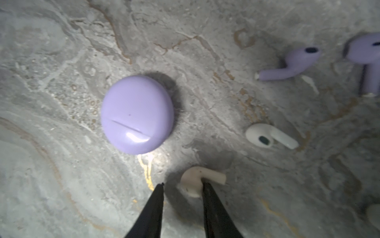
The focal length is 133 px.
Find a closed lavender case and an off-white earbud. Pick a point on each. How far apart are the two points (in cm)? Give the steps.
Closed lavender case: pixel (137, 114), depth ~ 8.2 cm
Off-white earbud: pixel (197, 179), depth ~ 9.5 cm
Gap in the image plane ~ 5.8 cm
Depth gap = 9.5 - 8.2 = 1.3 cm
Total distance = sqrt(gap in the image plane**2 + depth gap**2) = sqrt(5.8**2 + 1.3**2) = 5.9 cm
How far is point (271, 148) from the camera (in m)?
0.09
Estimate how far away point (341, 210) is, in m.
0.09
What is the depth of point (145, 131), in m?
0.08
